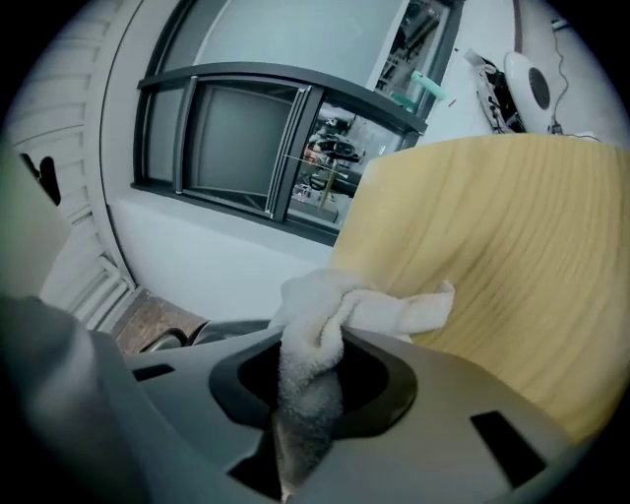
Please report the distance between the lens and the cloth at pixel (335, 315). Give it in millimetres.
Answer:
96
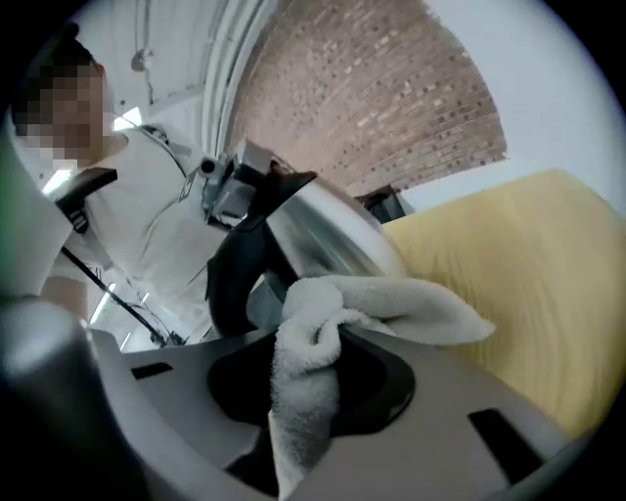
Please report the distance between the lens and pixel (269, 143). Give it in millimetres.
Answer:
1639
